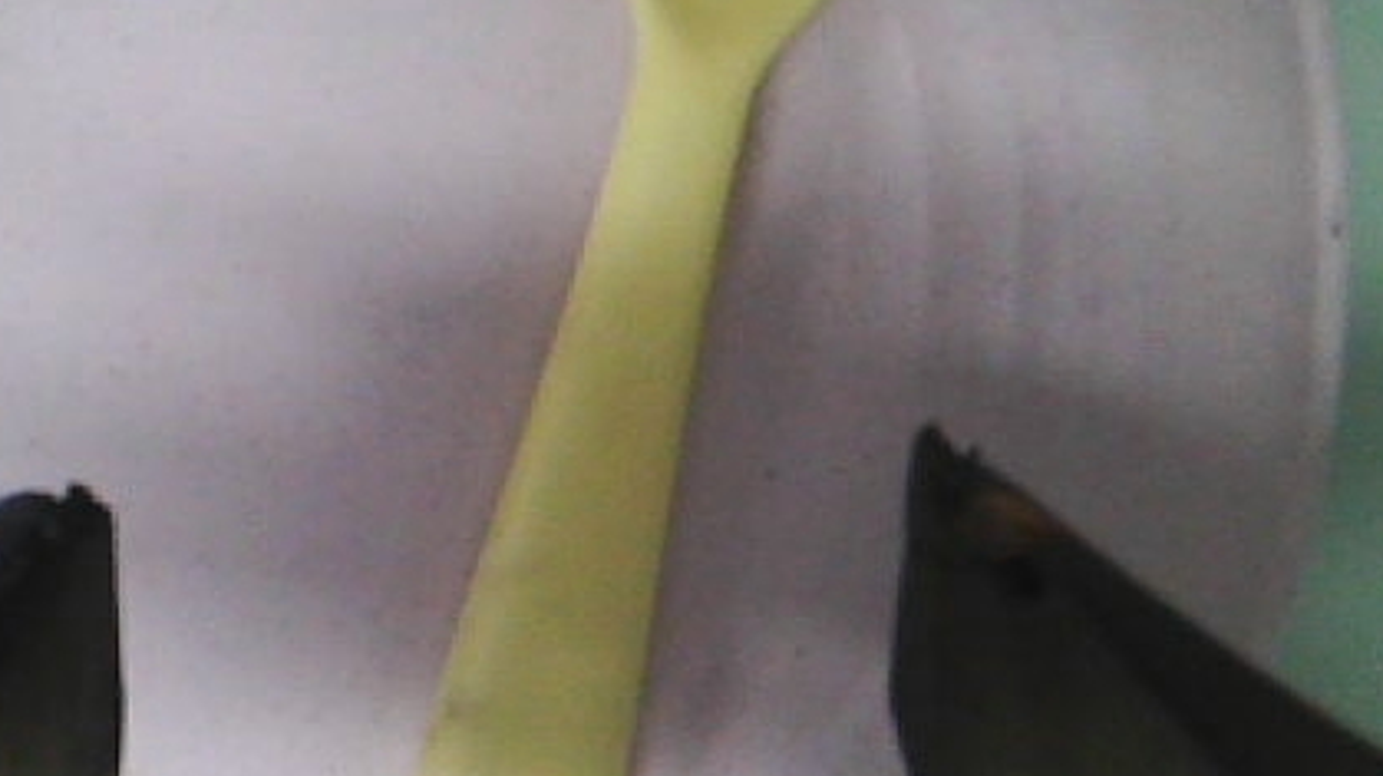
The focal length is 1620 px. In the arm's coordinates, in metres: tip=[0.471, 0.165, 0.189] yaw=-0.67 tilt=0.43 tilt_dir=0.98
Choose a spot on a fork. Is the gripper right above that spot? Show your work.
Fork: pixel (661, 275)
Going straight down, the gripper lands at: (526, 497)
Offset right in the picture ≈ 0.014 m
Offset up in the picture ≈ 0.023 m
Picture right, in the arm's axes = (cos(yaw), sin(yaw)) = (cos(-0.67), sin(-0.67)) = (0.784, -0.621)
Picture up, in the arm's axes = (-sin(yaw), cos(yaw)) = (0.621, 0.784)
Move = offset right * picture right + offset up * picture up = 0.014 * (0.784, -0.621) + 0.023 * (0.621, 0.784) = (0.025, 0.009) m
New position = tip + move = (0.471, 0.165) + (0.025, 0.009) = (0.496, 0.174) m
Distance to move = sqrt(0.025^2 + 0.009^2) = 0.027 m
Lined up (within 0.02 m)? 0.027 >= 0.02, so no
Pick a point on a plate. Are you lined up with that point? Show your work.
Plate: pixel (219, 64)
Going straight down, the gripper lands at: (526, 497)
Offset right in the picture ≈ -0.033 m
Offset up in the picture ≈ 0.047 m
Picture right, in the arm's axes = (cos(yaw), sin(yaw)) = (cos(-0.67), sin(-0.67)) = (0.784, -0.621)
Picture up, in the arm's axes = (-sin(yaw), cos(yaw)) = (0.621, 0.784)
Move = offset right * picture right + offset up * picture up = -0.033 * (0.784, -0.621) + 0.047 * (0.621, 0.784) = (0.003, 0.057) m
New position = tip + move = (0.471, 0.165) + (0.003, 0.057) = (0.474, 0.222) m
Distance to move = sqrt(0.003^2 + 0.057^2) = 0.057 m
Lined up (within 0.02 m)? 0.057 >= 0.02, so no
